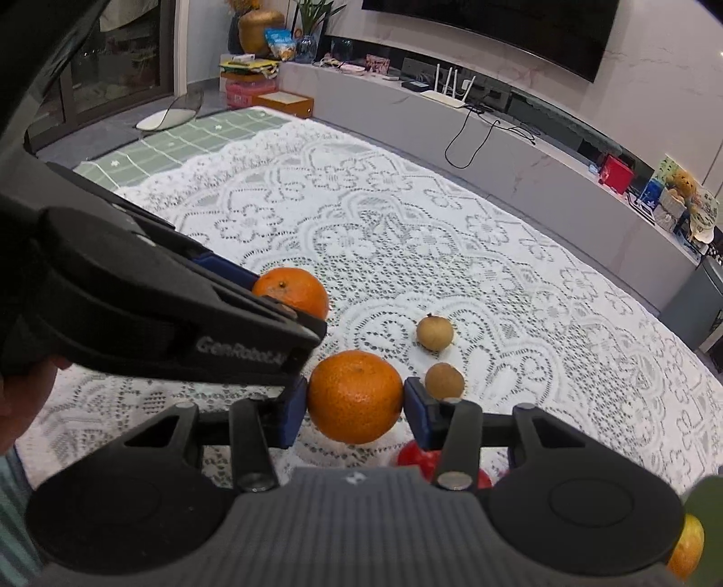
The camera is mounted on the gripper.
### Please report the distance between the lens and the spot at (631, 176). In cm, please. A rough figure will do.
101 centimeters

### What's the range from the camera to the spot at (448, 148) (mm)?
1364 millimeters

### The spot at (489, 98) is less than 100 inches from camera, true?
yes

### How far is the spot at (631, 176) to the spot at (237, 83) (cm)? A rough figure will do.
212 centimeters

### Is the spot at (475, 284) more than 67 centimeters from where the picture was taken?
no

